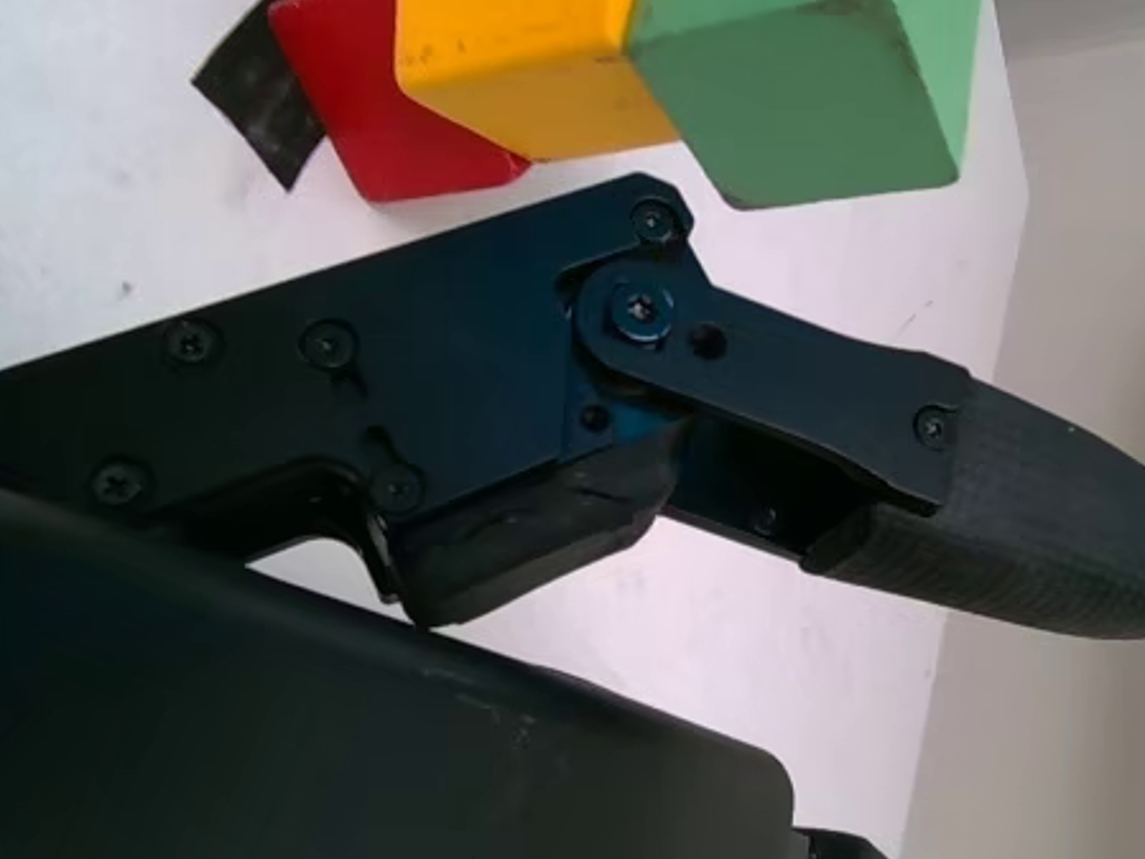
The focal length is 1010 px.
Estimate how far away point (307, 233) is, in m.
0.229
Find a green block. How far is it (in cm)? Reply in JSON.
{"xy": [809, 36], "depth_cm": 15.7}
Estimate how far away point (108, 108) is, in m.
0.189
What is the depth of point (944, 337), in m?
0.669
